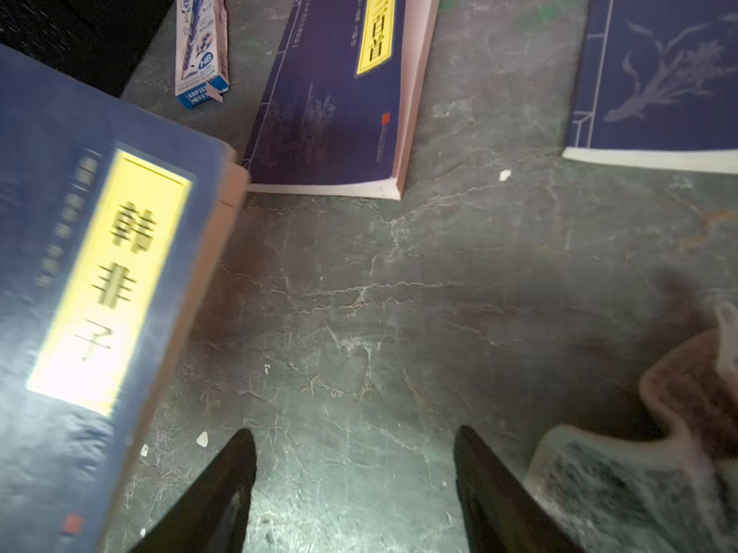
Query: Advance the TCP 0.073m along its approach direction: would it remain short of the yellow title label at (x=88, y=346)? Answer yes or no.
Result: No
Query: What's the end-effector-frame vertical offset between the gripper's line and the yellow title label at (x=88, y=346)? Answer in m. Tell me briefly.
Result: Roughly 0.012m up.
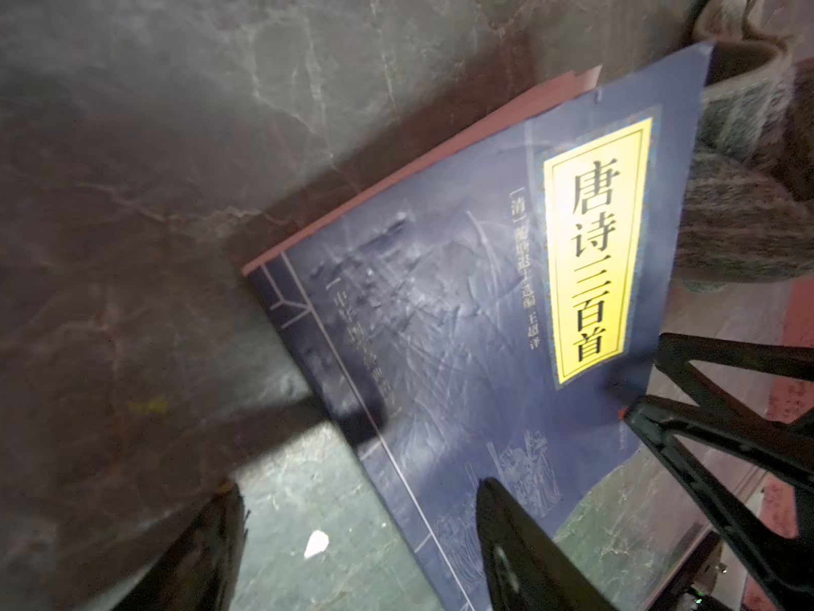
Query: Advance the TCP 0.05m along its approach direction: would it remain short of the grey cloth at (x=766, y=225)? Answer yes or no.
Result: Yes
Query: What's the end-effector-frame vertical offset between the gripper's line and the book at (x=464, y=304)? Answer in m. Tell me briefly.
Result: Roughly 0.037m up.
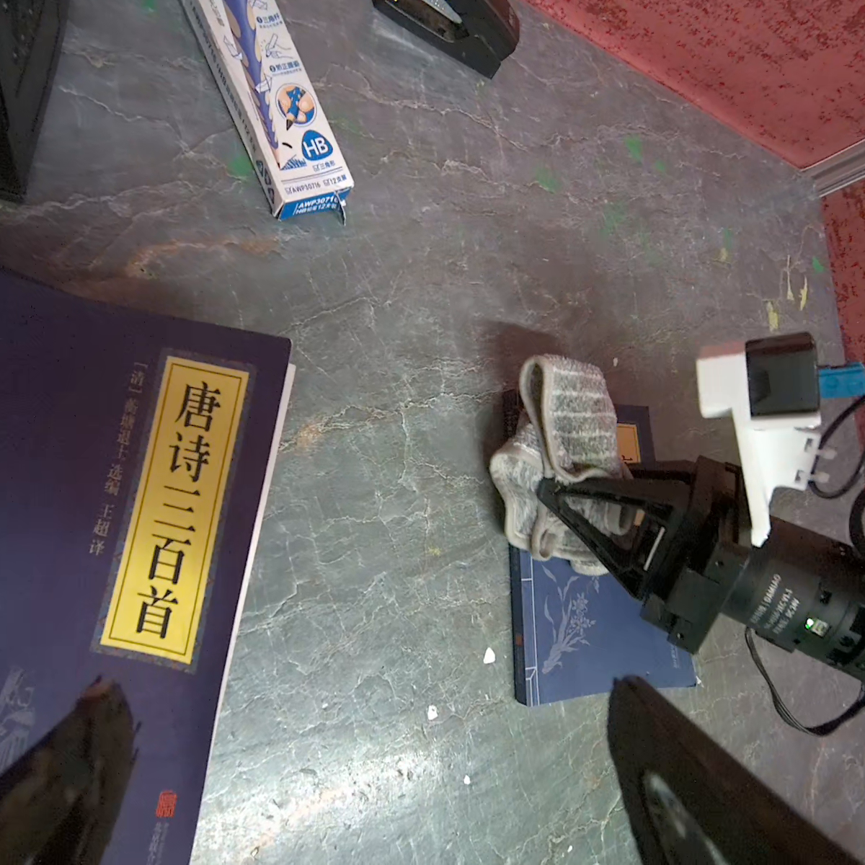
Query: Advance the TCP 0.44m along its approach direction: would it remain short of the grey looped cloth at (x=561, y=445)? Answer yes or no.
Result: No
